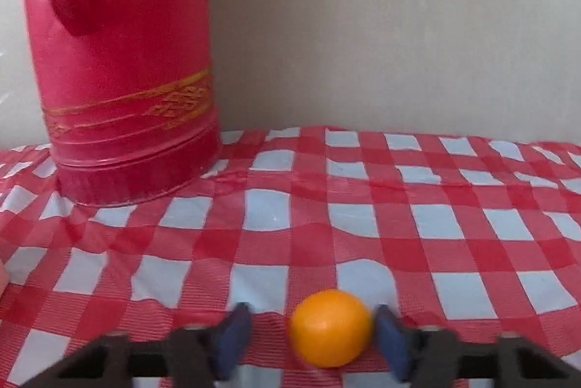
### What is the depth value of the small orange fruit? Answer in mm.
132

### Could you tell me the width of the small orange fruit? Answer in mm.
32

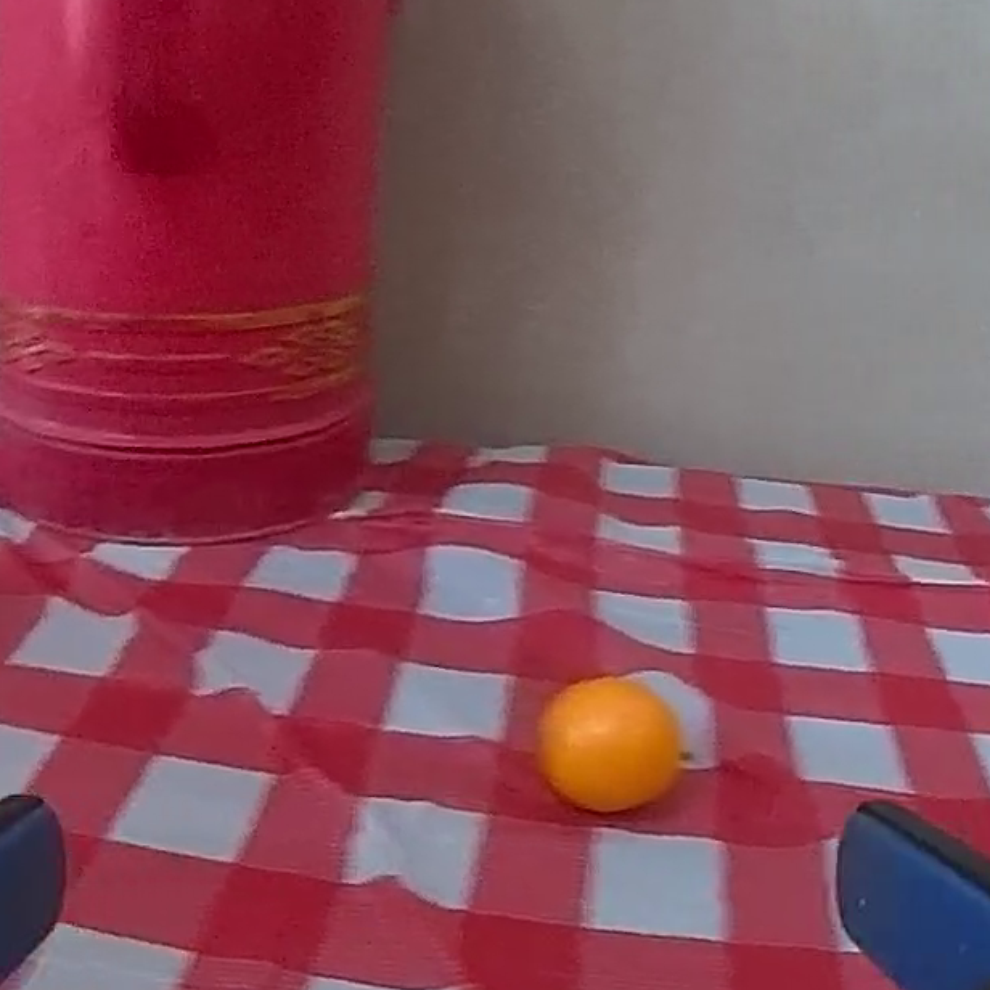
### What is the depth value of the small orange fruit at (605,738)? Answer in mm.
262

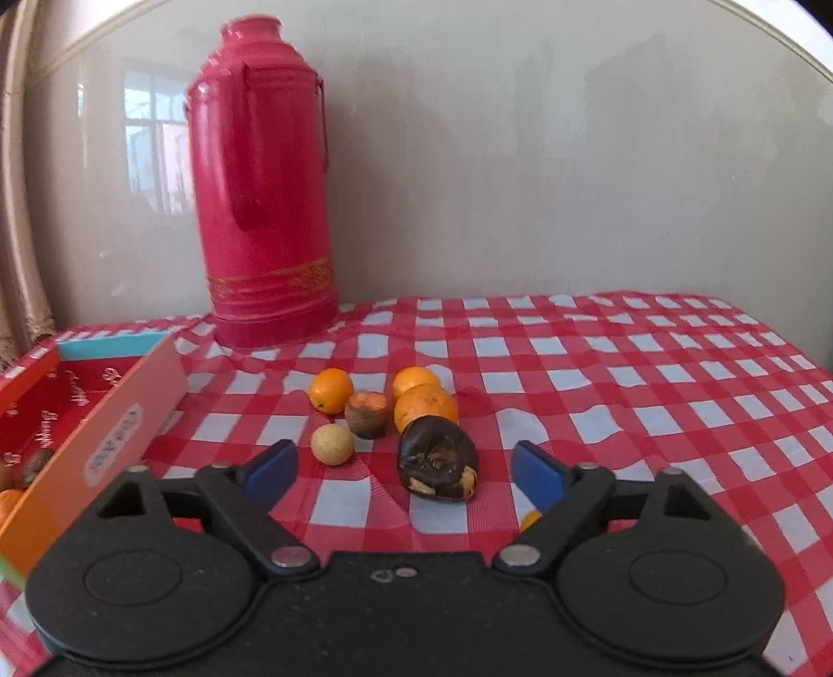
### What is the depth value of the dark wrinkled fruit at (438,456)? Answer in mm.
189

